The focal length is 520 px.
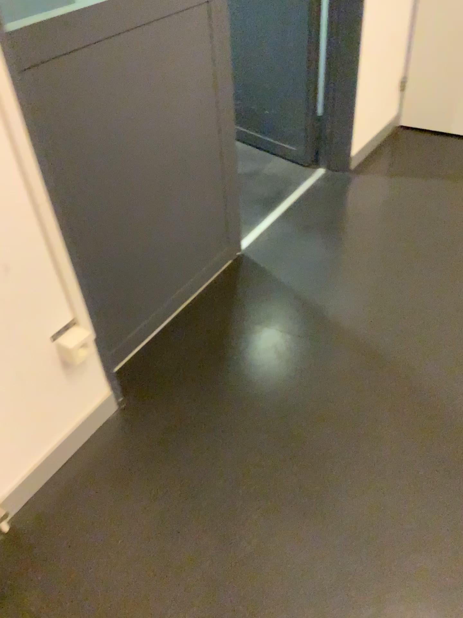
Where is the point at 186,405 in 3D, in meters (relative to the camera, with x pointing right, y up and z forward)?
(-0.14, -0.32, 1.62)

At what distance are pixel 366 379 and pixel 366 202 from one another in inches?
44.0

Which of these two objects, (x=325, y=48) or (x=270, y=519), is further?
(x=325, y=48)

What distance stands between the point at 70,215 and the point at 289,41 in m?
1.73

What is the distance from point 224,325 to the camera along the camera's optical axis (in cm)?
188

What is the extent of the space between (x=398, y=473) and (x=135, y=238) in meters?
1.04

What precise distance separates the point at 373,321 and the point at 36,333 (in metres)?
1.15

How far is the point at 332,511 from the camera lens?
4.35 ft

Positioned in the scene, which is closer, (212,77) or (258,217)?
(212,77)

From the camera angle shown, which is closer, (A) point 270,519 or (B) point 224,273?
(A) point 270,519

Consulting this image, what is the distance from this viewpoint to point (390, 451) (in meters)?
1.44

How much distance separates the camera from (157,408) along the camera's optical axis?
1.62m

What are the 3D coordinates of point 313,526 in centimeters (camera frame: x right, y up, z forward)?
(21, -56, 130)

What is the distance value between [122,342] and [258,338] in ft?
1.53

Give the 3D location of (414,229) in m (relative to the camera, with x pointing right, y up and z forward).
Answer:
(0.81, 0.32, 2.26)

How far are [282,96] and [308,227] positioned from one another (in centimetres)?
80

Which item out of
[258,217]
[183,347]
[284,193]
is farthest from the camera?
[284,193]

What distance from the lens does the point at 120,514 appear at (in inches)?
53.5

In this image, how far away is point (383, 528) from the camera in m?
1.29

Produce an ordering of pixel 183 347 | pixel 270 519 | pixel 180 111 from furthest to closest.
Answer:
pixel 183 347 → pixel 180 111 → pixel 270 519

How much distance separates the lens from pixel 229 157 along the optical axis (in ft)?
6.28

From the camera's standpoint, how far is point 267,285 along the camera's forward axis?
2.04 m

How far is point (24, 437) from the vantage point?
1.34 m
